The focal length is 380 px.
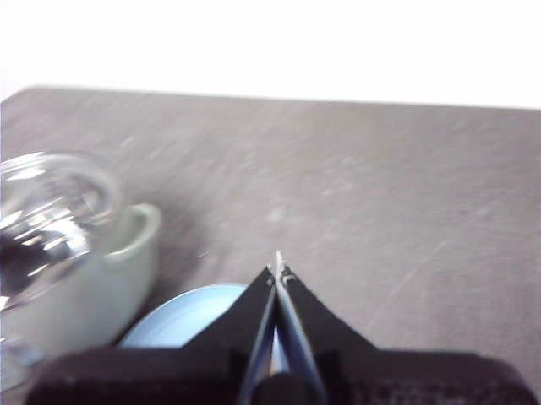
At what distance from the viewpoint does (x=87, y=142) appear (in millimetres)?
742

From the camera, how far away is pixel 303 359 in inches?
3.23

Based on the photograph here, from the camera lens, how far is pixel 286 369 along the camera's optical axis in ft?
0.329

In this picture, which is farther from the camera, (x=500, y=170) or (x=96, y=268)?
(x=500, y=170)

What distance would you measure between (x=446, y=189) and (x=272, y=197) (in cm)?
25.2

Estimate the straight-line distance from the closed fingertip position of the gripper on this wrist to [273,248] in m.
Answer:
0.370

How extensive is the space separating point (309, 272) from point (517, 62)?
0.511 metres

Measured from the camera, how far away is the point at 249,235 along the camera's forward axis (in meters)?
0.523

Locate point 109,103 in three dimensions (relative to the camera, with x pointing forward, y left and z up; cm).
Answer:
(85.7, 37.5, 22.0)

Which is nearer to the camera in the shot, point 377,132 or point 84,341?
point 84,341

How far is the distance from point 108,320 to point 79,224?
0.519 ft

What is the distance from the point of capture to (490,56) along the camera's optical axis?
643 millimetres

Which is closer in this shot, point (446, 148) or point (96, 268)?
point (96, 268)

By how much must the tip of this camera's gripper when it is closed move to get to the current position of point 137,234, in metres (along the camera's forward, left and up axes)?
(0.262, 0.145, -0.009)

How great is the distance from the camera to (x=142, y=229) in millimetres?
401

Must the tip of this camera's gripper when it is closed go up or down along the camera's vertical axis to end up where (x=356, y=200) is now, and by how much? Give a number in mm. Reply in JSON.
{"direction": "up", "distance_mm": 27}

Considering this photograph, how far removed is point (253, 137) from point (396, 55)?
11.63 inches

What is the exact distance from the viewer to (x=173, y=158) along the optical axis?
0.676 m

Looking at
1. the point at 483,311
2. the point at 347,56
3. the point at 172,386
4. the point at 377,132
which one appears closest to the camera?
the point at 172,386

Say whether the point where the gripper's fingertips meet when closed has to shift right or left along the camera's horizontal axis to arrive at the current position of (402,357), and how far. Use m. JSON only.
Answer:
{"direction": "right", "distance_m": 0.019}

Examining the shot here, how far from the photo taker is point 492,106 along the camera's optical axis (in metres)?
0.692

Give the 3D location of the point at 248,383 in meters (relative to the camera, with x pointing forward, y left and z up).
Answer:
(0.076, 0.006, -0.036)

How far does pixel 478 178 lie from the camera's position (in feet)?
1.833

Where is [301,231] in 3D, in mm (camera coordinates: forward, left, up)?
(520, -33, -42)

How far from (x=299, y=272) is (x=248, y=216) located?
12.5cm

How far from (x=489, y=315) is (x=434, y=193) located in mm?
194

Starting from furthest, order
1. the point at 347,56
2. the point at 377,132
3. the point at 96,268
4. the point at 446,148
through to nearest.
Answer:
the point at 347,56
the point at 377,132
the point at 446,148
the point at 96,268
